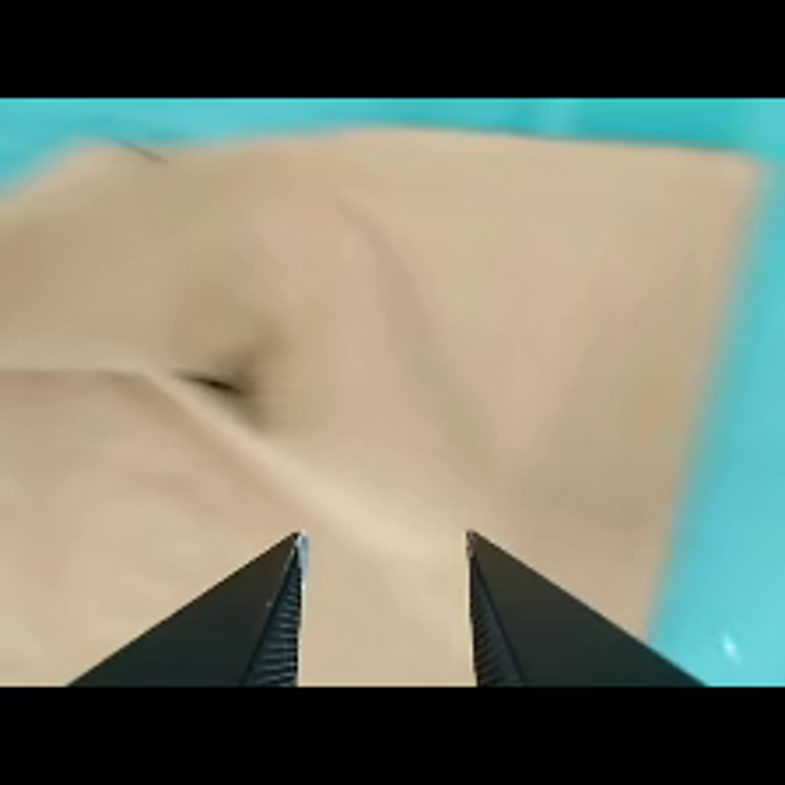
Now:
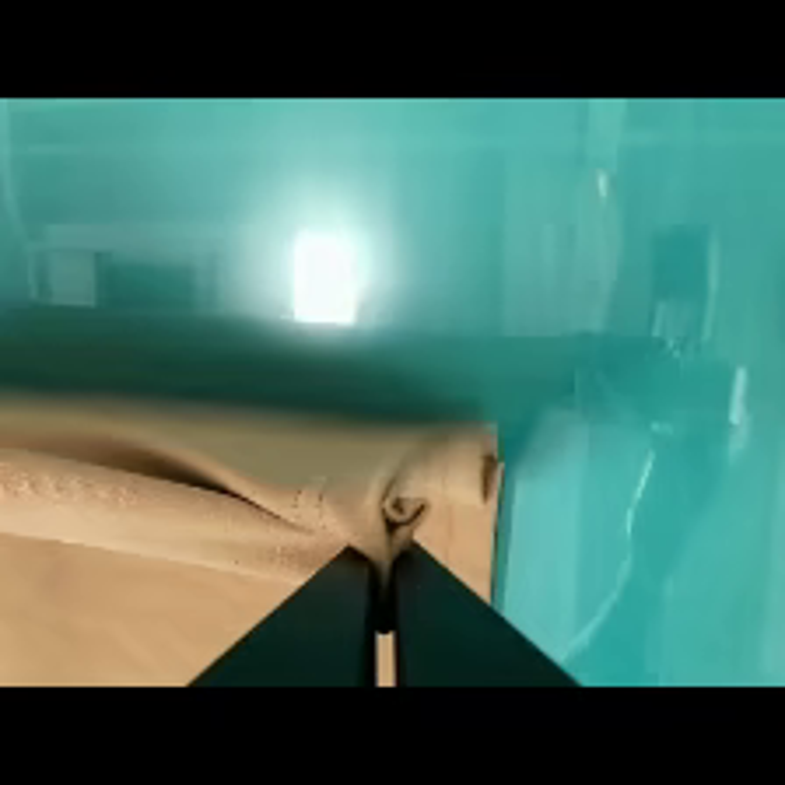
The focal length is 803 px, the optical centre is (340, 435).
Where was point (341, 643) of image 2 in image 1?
on the gripper
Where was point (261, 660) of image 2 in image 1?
on the gripper
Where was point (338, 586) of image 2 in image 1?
on the gripper
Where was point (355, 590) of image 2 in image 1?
on the gripper
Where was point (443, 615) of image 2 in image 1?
on the gripper
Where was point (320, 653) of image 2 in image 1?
on the gripper
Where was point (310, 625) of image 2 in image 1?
on the gripper
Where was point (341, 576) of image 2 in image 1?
on the gripper
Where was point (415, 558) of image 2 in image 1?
on the gripper
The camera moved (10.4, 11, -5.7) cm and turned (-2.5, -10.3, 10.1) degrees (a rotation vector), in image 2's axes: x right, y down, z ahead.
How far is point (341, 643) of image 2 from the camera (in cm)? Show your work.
Match in image 1: it moves with the camera, so can't triangulate
Estimated depth ≈ 11.6 cm
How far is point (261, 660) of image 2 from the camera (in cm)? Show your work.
Match in image 1: it moves with the camera, so can't triangulate
Estimated depth ≈ 10.9 cm
